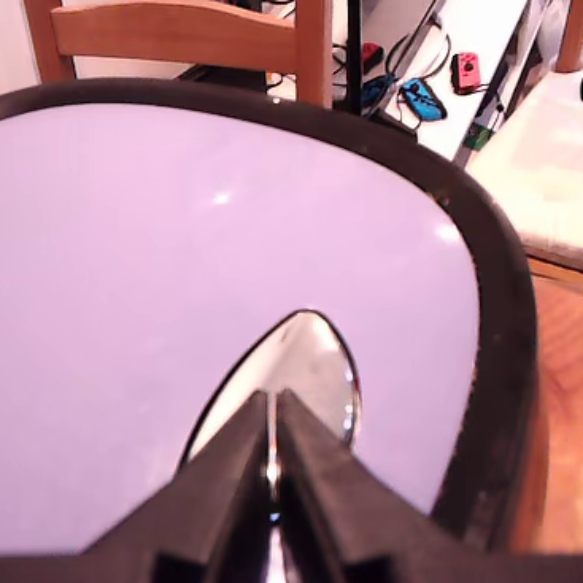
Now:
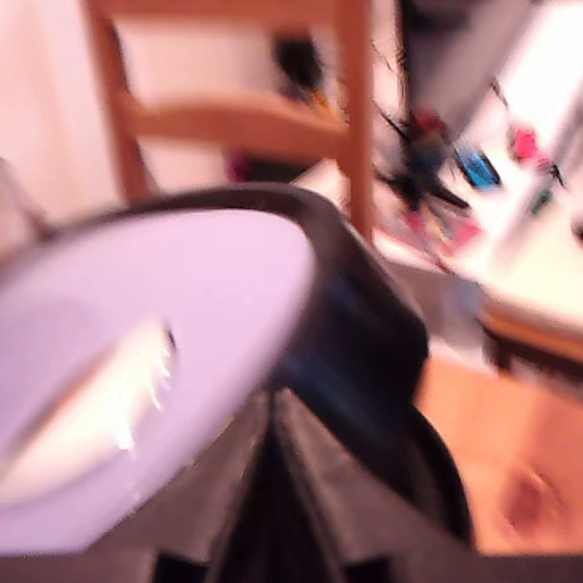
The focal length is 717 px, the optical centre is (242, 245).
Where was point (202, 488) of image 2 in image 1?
on the gripper
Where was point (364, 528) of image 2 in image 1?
on the gripper
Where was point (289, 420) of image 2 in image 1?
on the gripper
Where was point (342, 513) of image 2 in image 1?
on the gripper
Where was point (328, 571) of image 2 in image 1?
on the gripper
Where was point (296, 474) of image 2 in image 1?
on the gripper
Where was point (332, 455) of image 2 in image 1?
on the gripper
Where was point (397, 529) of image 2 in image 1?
on the gripper
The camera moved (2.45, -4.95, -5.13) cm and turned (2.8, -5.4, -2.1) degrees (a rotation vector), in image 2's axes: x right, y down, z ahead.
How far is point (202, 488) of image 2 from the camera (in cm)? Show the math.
In image 1: it moves with the camera, so can't triangulate
Depth ~ 9.4 cm
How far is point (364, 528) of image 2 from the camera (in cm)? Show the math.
In image 1: it moves with the camera, so can't triangulate
Depth ~ 8.3 cm
